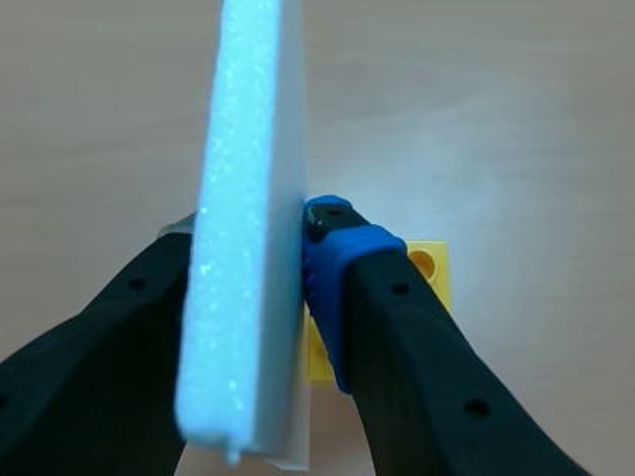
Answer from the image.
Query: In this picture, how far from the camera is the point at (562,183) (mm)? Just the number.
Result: 212
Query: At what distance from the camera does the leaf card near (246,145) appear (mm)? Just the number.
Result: 71
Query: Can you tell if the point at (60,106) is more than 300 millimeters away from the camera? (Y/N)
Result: N
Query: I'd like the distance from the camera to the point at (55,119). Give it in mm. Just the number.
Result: 209
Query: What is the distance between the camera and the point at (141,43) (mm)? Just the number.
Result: 227
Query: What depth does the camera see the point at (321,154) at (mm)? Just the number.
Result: 210
